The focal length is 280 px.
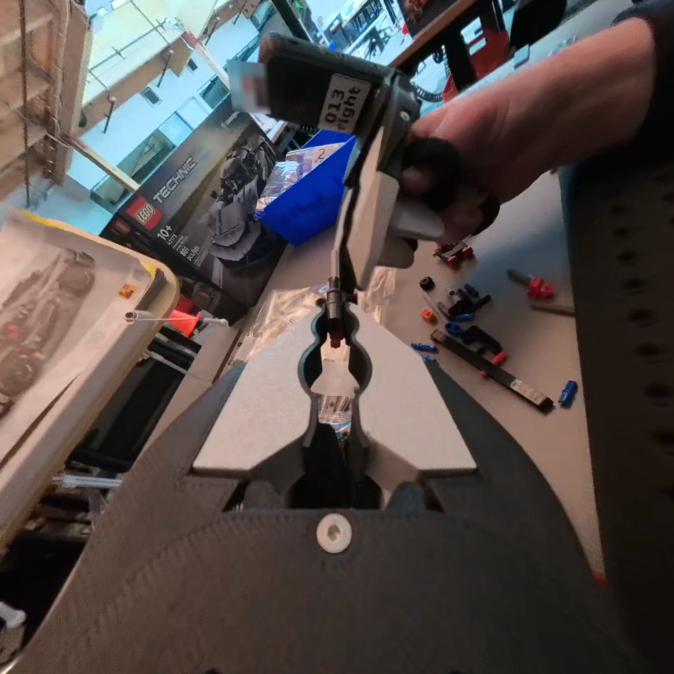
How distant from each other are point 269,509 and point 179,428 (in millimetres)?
34

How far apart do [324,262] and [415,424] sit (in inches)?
17.29

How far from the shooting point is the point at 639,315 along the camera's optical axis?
0.153 meters

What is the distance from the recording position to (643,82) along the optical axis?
0.159 metres

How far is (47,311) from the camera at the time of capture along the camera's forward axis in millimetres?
295

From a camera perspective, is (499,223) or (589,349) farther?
(499,223)

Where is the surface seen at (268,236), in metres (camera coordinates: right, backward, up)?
(-0.153, -0.626, 0.223)

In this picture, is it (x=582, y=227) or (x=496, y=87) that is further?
(x=582, y=227)

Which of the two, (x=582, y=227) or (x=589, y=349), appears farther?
(x=582, y=227)

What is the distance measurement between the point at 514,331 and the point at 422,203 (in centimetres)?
11.6

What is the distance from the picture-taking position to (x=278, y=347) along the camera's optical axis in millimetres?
102

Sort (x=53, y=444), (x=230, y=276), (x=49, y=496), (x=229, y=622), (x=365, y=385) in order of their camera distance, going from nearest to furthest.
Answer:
(x=229, y=622), (x=365, y=385), (x=53, y=444), (x=230, y=276), (x=49, y=496)

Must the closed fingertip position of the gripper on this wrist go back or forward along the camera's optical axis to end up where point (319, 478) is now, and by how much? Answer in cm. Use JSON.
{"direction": "forward", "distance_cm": 5.7}

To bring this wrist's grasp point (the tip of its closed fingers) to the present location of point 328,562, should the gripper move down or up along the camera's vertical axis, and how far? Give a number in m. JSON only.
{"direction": "down", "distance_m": 0.052}

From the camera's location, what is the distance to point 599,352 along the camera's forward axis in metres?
0.157

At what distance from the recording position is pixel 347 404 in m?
0.265

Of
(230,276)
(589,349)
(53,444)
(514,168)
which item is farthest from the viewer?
(230,276)

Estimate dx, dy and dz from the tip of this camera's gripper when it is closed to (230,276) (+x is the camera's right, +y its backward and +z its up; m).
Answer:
(-0.209, -0.403, 0.104)

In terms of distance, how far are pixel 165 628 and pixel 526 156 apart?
0.869 ft

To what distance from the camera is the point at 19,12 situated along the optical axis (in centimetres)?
331.7

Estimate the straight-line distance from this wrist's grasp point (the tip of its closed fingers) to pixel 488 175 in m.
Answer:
0.155

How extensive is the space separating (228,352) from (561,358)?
509mm

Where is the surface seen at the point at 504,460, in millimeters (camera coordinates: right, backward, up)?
(38, -65, -28)

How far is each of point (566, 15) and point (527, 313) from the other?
91.54 inches

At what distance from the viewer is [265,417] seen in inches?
2.95

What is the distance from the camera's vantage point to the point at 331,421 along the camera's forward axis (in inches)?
10.19

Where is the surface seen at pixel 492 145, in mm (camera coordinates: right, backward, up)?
(100, -182, 123)
